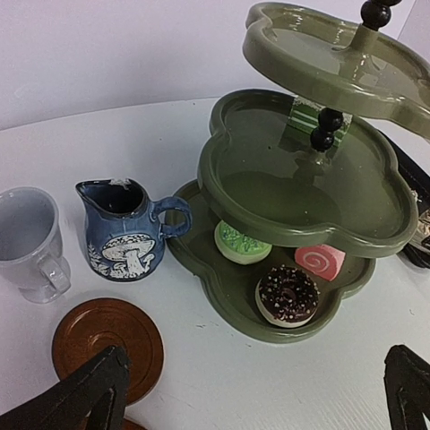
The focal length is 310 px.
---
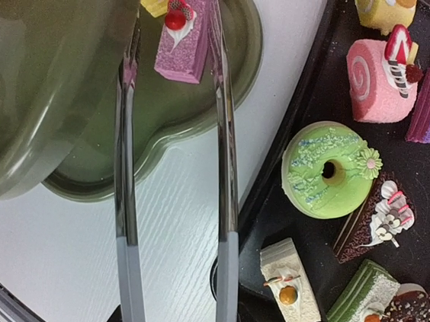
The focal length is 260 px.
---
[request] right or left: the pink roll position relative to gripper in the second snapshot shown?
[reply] Right
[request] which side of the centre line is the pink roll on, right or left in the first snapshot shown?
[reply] Right
